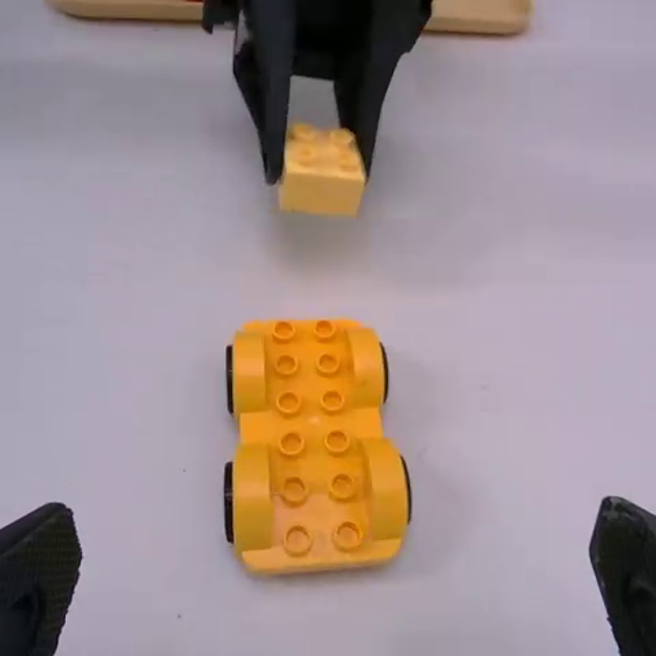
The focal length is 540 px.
the held block ahead of fingertips along the gripper's axis	14 centimetres
pre-approach gripper alignment for the held block	left 0 centimetres, up 3 centimetres
